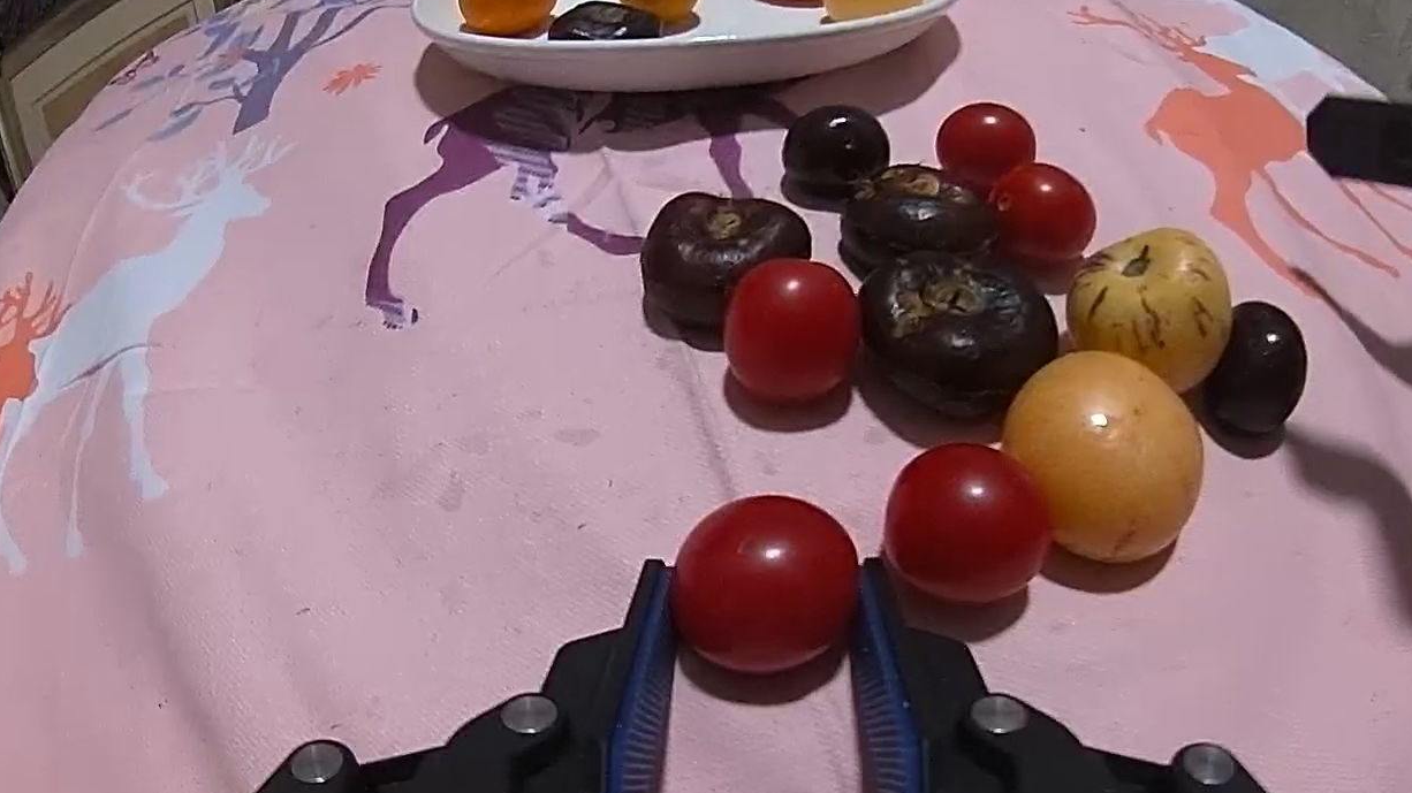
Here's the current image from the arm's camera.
**Question:** Measuring each object's horizontal distance from the right edge of the image, which is closer, the large orange-yellow fruit located at (1113, 447) or the red tomato located at (767, 572)?
**Answer:** the large orange-yellow fruit

**Question:** With image x growing to the right, if the target is the red tomato located at (767, 572) and the gripper is at the large orange-yellow fruit located at (1113, 447), is the error (target x minus gripper x) positive or negative?
**Answer:** negative

**Question:** If y grows downward from the top of the photo, does the large orange-yellow fruit located at (1113, 447) have a smaller y than the red tomato located at (767, 572)?
**Answer:** yes

